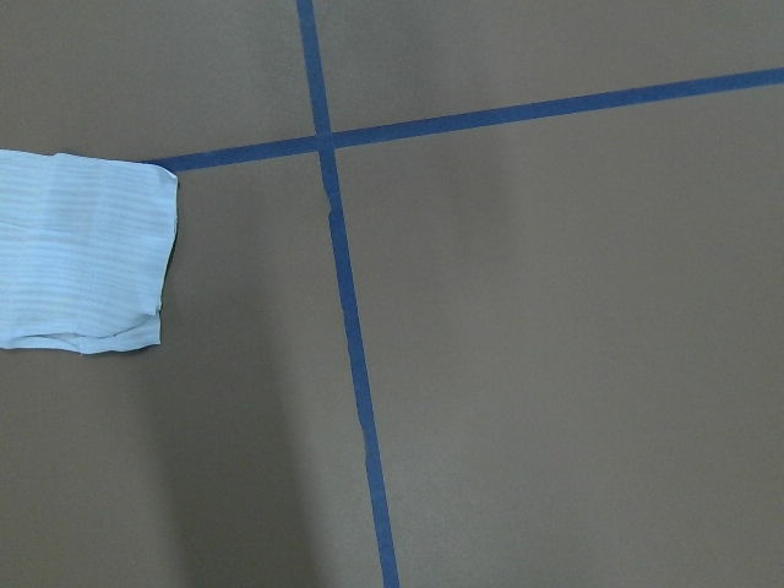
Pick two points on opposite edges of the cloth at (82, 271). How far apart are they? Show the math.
Actual size ≈ 12.1 cm
Opposite edges: (78, 350), (90, 158)
Size in pixels = √((90 − 78)² + (350 − 158)²) = 192 px
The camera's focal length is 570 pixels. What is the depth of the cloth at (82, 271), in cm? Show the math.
Depth = focal length × actual size ÷ size in pixels = 570 × 12.1 ÷ 192 = 35.9 cm
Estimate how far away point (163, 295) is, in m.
0.360
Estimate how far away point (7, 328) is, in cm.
35.2
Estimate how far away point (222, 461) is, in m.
0.360
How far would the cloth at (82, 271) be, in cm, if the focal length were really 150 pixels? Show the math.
Depth = focal length × actual size ÷ size in pixels = 150 × 12.1 ÷ 192 = 9.5 cm
